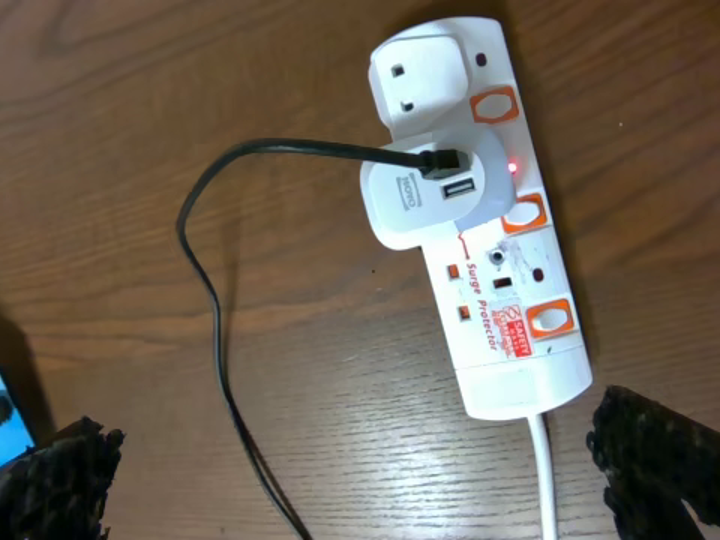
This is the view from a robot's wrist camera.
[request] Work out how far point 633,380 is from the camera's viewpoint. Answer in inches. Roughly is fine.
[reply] 10 inches
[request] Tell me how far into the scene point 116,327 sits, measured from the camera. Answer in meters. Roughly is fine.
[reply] 0.36 meters
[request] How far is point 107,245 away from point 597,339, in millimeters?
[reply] 333 millimeters
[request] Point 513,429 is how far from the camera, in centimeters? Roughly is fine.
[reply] 28 centimeters
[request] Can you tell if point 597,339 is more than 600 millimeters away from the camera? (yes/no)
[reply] No
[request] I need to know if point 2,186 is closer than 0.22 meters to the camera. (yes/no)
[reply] No
